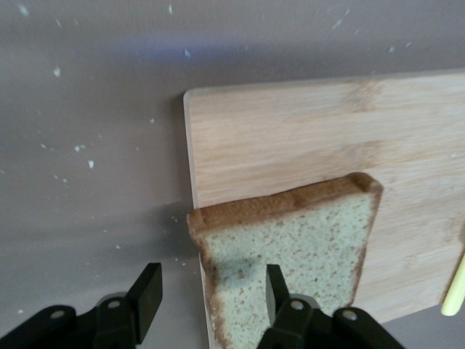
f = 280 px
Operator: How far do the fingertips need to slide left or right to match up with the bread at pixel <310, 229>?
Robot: right: 5.5 cm
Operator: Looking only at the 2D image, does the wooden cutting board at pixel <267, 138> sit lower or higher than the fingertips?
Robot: higher
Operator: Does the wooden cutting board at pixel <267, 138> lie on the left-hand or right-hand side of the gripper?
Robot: right
